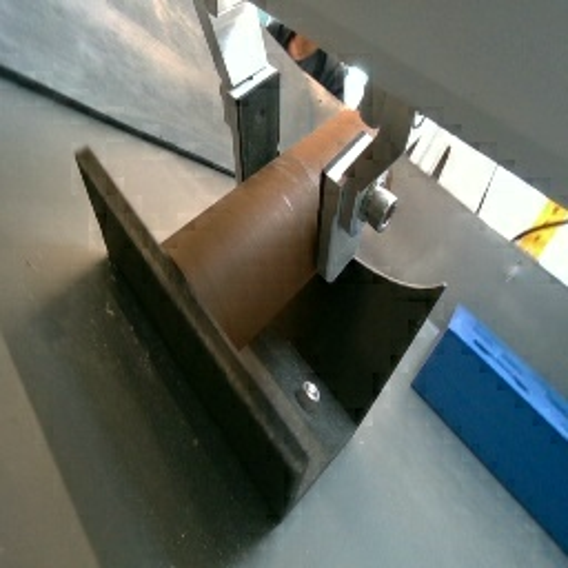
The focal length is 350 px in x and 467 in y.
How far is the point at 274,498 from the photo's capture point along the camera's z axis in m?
0.11

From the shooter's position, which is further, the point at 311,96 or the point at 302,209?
the point at 311,96

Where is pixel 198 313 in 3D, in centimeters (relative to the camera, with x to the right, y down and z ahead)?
(-2.3, 0.7, 10.1)

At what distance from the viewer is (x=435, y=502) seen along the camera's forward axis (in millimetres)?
188

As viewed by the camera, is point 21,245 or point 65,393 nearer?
point 65,393

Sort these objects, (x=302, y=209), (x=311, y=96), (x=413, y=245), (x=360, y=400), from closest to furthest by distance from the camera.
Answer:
1. (x=302, y=209)
2. (x=360, y=400)
3. (x=413, y=245)
4. (x=311, y=96)

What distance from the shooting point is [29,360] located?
0.10 metres

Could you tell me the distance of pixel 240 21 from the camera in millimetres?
121

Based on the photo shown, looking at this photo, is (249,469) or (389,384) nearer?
(249,469)

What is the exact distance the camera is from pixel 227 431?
0.12 m

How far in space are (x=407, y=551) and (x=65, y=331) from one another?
0.15 m

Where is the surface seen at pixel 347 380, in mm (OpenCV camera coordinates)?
(36, 38, 179)

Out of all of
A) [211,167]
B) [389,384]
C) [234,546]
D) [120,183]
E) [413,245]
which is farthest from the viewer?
[413,245]

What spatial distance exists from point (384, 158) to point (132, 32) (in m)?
0.31

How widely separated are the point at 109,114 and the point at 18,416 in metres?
0.25

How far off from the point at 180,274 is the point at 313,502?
0.08 metres

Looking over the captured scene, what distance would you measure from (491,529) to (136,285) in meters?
0.22

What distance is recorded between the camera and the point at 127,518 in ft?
0.29

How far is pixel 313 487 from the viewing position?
0.14 metres

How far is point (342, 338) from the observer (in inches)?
7.07

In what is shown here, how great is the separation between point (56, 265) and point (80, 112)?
177 mm

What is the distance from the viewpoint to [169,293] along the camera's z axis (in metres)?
0.10

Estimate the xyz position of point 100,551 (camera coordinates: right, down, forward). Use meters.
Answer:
(-0.042, 0.048, 0.082)
